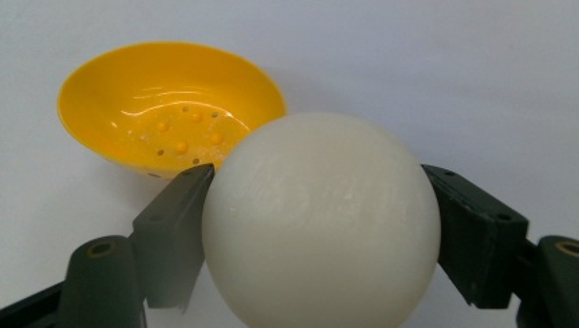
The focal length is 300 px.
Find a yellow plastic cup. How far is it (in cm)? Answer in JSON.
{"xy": [163, 101], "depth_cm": 18.4}
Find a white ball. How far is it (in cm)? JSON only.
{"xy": [322, 220], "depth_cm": 6.3}
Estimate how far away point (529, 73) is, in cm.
19.5
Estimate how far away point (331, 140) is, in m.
0.071
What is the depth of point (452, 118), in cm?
18.8
